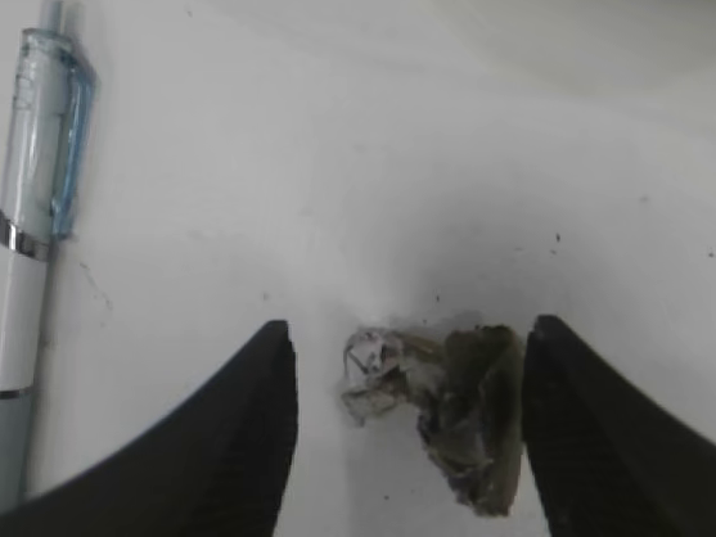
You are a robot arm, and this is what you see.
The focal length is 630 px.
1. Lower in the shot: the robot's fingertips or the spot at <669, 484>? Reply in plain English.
In the shot, the spot at <669, 484> appears lower than the robot's fingertips.
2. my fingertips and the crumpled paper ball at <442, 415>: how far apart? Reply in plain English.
Something like 1.6 cm.
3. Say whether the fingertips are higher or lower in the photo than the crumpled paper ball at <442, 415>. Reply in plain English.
In the photo, the fingertips appear higher than the crumpled paper ball at <442, 415>.
